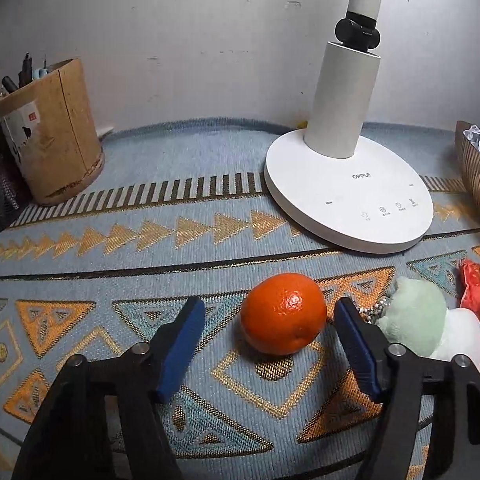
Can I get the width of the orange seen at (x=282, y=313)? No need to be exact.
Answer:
About 4 centimeters, judging by the image.
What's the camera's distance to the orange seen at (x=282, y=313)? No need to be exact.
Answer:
It's about 9 centimeters away.
